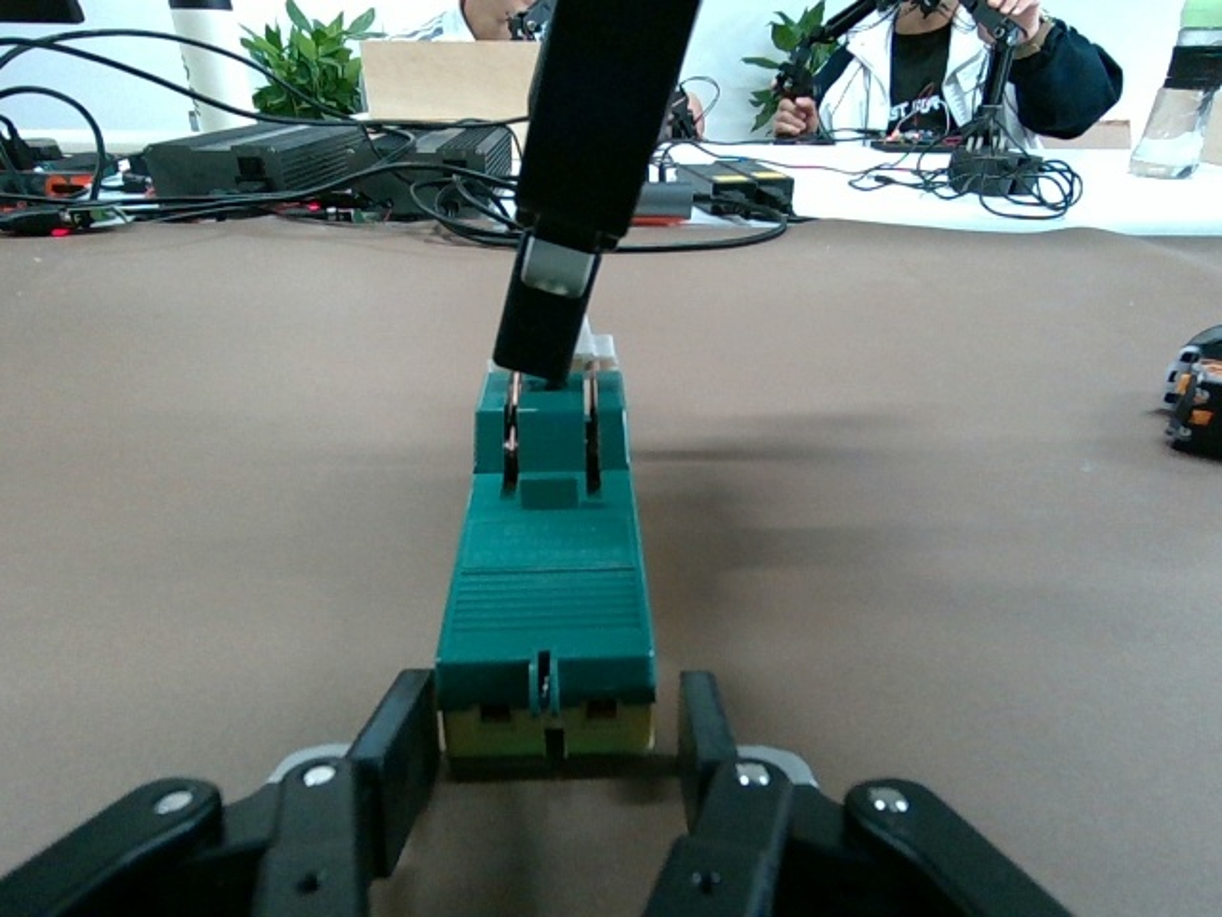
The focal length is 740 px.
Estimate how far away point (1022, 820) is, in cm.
14.5
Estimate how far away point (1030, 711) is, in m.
0.169
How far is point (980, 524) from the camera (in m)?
0.236
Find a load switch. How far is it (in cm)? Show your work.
Position in the image: (548, 595)
Endpoints: (456, 558), (640, 541)
Span in pixels = sqrt((640 - 456)^2 + (558 - 541)^2) = 185 px
Real span ≈ 4.3 cm
Depth = focal length * real span / span in pixels = 740 * 4.3 / 185 = 17.2 cm
